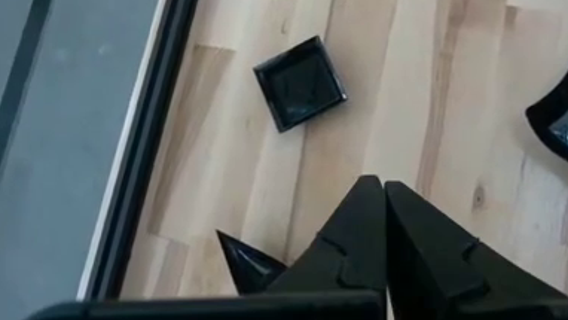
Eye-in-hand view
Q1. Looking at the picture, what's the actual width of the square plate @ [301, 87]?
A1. around 5.9 centimeters

